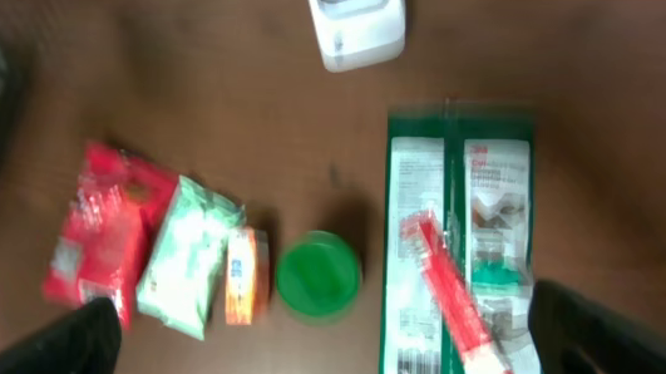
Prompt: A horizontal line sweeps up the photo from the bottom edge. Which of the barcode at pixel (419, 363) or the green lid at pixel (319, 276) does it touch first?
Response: The barcode.

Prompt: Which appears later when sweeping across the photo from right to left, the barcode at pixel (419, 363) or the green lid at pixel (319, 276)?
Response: The green lid.

